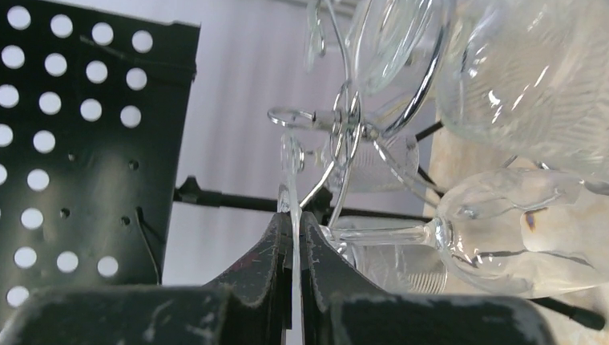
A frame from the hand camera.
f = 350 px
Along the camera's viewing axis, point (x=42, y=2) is 37.6 centimeters out.
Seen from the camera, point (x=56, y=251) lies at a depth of 38.1 centimeters.
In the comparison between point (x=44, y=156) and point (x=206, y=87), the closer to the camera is point (x=44, y=156).
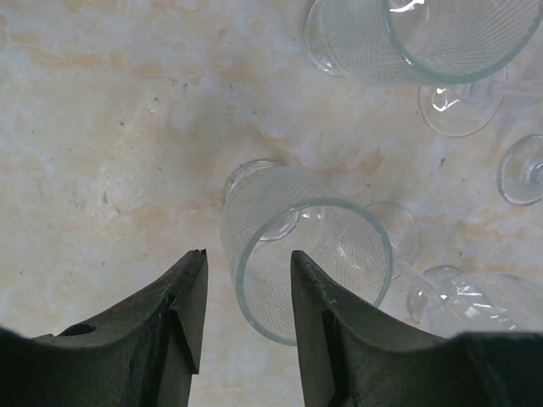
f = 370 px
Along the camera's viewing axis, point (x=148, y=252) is 24.9 centimeters out.
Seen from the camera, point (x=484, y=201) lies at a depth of 29.8 centimeters.
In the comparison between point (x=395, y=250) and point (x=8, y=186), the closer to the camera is point (x=8, y=186).
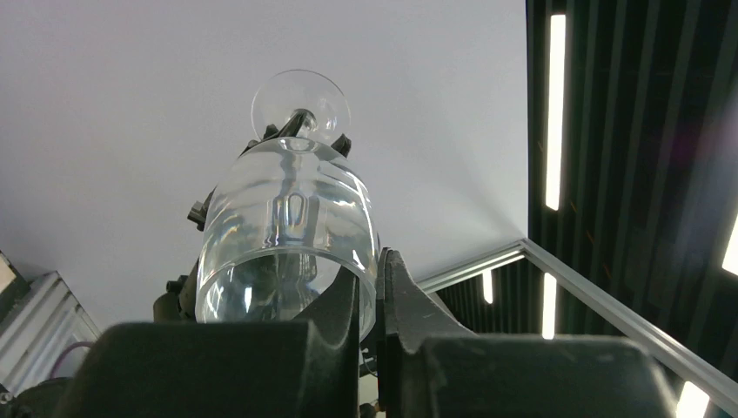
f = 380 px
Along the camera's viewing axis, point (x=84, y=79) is 54.8 centimeters out.
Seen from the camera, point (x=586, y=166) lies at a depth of 203.7 centimeters.
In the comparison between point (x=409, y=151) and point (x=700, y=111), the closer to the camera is point (x=409, y=151).
